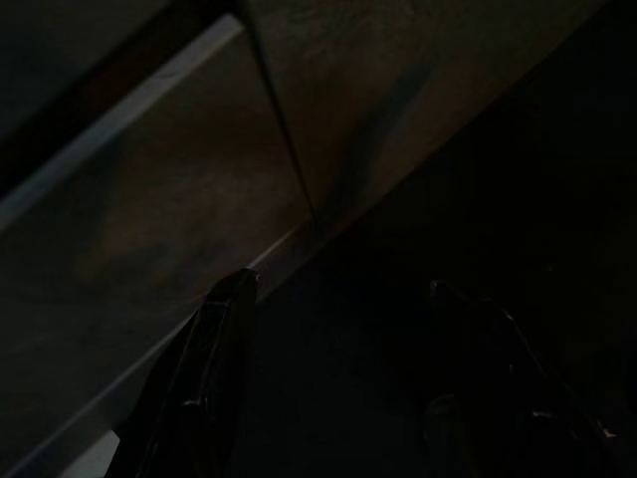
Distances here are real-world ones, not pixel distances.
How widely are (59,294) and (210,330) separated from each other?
4.68 inches

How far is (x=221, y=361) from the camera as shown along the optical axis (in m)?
0.077

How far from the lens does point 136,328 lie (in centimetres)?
27.8

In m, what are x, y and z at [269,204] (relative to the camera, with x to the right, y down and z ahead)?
(-0.036, -0.021, 0.269)

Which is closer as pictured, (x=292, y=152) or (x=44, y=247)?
(x=44, y=247)

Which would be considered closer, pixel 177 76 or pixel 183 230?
pixel 177 76

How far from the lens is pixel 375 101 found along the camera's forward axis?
0.839 feet

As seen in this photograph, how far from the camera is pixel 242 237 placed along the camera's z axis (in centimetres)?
28.3

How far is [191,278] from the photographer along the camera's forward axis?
27.4 cm

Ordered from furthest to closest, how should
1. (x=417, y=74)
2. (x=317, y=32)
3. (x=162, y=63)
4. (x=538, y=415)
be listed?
(x=417, y=74) > (x=317, y=32) > (x=162, y=63) > (x=538, y=415)

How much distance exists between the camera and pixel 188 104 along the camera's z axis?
13.3 cm

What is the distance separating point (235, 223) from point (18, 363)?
0.131 meters

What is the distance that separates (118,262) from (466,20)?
9.82 inches

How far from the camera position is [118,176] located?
0.135 m

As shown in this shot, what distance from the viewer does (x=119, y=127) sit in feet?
0.393

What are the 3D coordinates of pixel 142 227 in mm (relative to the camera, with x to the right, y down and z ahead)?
(-78, -4, 173)

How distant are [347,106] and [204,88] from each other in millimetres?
115

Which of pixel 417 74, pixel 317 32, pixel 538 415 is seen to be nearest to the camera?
pixel 538 415

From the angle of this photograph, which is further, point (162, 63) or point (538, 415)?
point (162, 63)

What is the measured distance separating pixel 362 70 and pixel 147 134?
0.120 m

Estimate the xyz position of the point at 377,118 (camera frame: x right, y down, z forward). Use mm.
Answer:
(39, -85, 288)

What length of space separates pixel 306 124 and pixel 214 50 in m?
0.090

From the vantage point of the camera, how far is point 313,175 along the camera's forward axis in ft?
0.944
